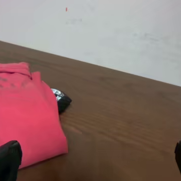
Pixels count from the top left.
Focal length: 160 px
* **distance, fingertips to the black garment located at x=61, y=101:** 0.26 m.
